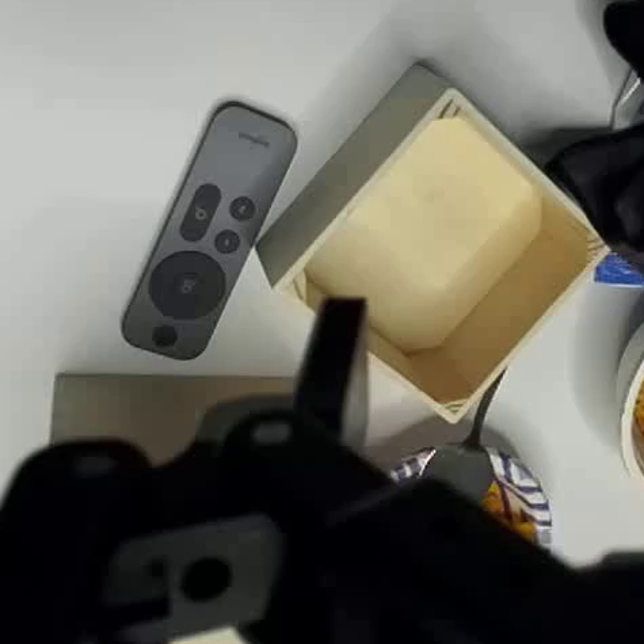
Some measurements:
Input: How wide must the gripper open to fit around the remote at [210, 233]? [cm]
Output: 4.6 cm wide.
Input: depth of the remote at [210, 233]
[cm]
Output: 52.3 cm from the camera.
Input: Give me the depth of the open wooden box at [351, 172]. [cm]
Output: It's roughly 50.7 cm from the lens.
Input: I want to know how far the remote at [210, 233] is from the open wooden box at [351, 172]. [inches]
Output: About 3.3 in.
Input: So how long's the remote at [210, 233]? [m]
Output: My estimate is 0.144 m.
